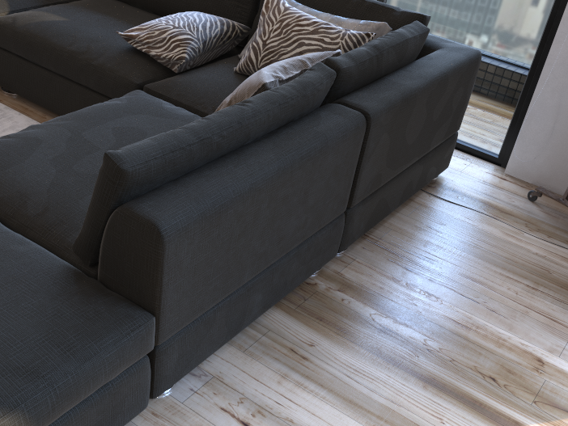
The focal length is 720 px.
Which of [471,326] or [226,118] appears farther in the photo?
[471,326]

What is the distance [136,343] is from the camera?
5.41ft

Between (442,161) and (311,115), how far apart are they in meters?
1.14

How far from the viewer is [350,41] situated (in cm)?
277

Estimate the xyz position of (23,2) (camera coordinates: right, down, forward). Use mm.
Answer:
(-1263, -1017, 3459)

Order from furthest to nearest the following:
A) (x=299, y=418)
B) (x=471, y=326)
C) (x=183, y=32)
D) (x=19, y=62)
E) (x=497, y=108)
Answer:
(x=497, y=108) > (x=19, y=62) > (x=183, y=32) > (x=471, y=326) > (x=299, y=418)

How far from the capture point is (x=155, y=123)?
2492mm

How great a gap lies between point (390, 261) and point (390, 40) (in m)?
0.79

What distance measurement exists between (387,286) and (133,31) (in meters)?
1.51

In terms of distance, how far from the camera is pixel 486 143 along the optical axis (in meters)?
3.53

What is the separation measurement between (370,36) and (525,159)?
1.06 meters

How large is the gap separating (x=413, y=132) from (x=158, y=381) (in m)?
1.40

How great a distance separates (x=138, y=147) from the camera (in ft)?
5.46

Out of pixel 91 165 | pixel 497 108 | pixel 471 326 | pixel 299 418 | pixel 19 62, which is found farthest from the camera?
pixel 497 108

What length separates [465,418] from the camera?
204 cm

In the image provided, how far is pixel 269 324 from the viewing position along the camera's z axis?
7.39 ft

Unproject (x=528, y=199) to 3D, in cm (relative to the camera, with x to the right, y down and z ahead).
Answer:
(108, -6, 325)

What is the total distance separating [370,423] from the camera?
1963mm

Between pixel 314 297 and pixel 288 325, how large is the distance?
0.19 metres

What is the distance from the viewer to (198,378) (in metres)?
2.00

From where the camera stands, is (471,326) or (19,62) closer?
(471,326)

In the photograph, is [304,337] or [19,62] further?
[19,62]

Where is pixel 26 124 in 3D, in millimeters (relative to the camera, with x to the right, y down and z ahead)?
(-1142, -391, 3141)
